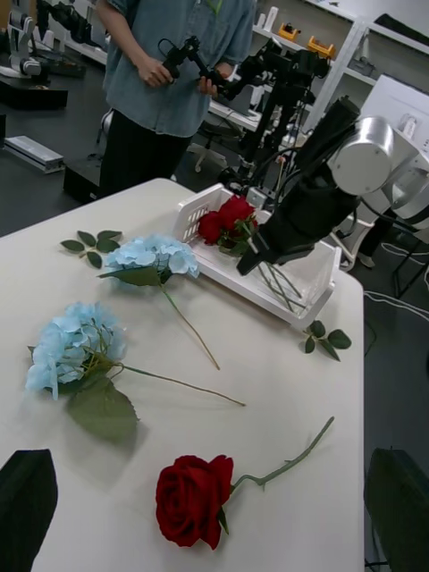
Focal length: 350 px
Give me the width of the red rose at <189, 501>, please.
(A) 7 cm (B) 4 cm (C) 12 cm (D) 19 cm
(A) 7 cm
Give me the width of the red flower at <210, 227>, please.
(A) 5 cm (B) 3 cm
(A) 5 cm
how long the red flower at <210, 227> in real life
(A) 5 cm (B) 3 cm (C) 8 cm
(C) 8 cm
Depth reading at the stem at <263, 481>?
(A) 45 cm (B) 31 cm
(A) 45 cm
